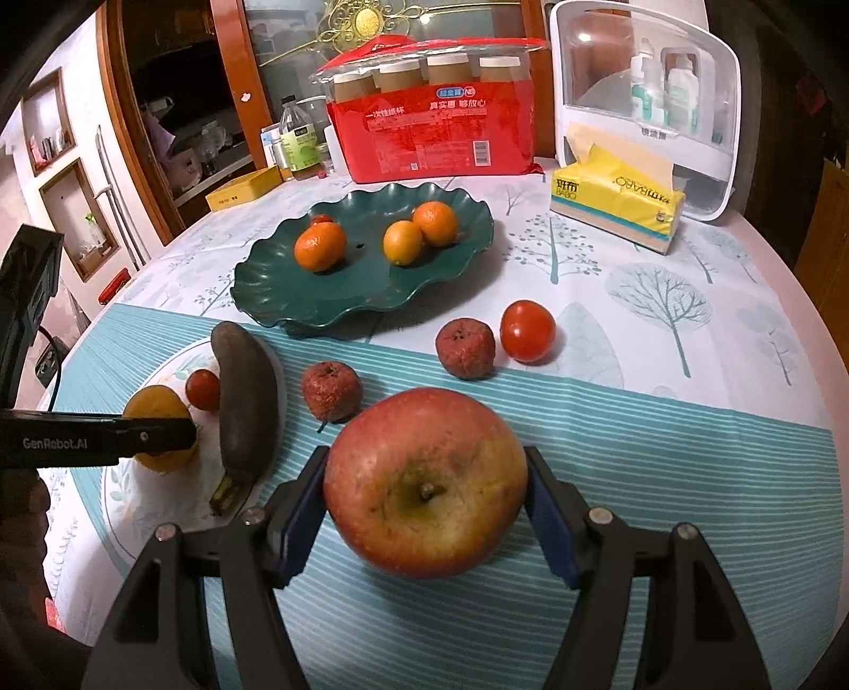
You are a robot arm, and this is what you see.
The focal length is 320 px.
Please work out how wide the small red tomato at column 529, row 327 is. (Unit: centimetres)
Best guess: 3.0 centimetres.
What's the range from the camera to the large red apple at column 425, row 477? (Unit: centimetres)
It's 8.9 centimetres away.
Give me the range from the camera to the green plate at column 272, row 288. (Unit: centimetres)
The depth is 25.5 centimetres.
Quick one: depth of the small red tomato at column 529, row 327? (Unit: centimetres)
Approximately 16.2 centimetres.
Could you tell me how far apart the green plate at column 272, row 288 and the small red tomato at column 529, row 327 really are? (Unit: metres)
approx 0.215 metres
